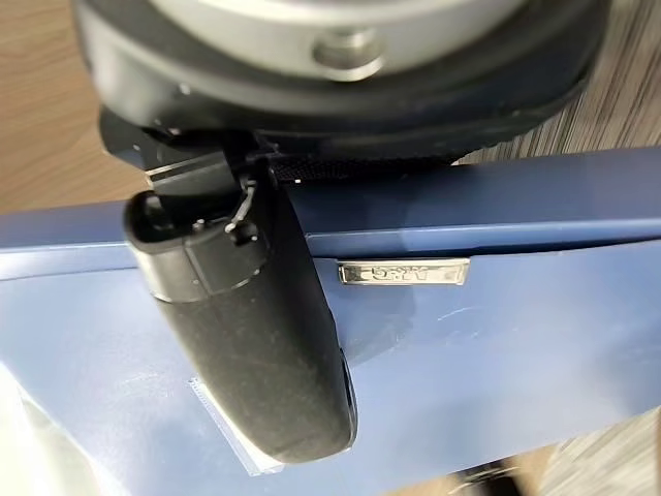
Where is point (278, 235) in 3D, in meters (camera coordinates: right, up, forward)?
(-0.010, 0.005, 0.063)

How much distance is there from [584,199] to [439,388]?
0.331ft

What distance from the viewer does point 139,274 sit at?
0.104 meters

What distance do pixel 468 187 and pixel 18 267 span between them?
158mm

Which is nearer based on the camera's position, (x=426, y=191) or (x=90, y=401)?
(x=426, y=191)

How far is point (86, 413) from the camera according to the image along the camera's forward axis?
0.151 m

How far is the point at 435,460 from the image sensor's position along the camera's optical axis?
7.66 inches

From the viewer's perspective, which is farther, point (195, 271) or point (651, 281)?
point (651, 281)

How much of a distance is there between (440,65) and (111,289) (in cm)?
11.6

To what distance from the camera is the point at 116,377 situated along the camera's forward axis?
0.455 ft

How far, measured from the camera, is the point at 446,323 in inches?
4.96

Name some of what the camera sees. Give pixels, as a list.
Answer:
- small metal clip (402, 274)

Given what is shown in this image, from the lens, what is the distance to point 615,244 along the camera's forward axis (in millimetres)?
110

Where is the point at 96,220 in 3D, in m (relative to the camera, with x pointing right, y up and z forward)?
(-0.076, 0.012, 0.103)

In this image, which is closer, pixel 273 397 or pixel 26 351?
pixel 273 397

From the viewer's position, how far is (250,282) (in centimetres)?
6.0

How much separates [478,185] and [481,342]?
0.067 meters

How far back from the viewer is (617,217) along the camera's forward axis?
4.09 inches
